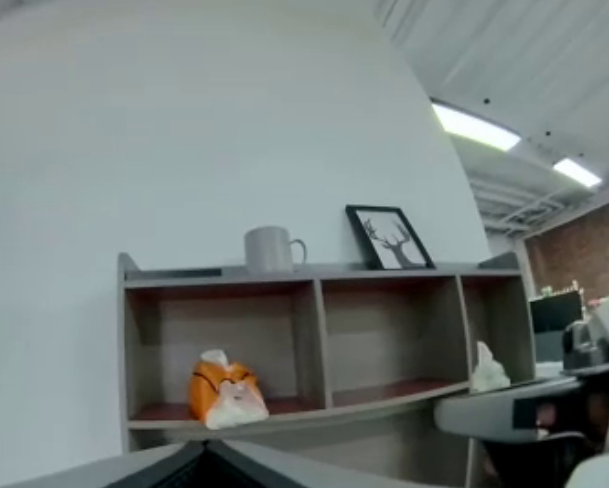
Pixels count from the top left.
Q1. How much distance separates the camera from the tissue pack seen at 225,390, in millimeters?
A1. 318

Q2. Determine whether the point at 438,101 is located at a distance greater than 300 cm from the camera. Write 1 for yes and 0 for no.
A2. 0

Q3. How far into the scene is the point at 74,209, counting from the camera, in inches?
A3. 19.1

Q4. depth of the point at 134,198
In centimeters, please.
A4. 54.1

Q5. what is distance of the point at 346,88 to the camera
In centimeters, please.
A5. 90.5

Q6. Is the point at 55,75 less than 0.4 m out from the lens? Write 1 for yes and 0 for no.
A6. 0

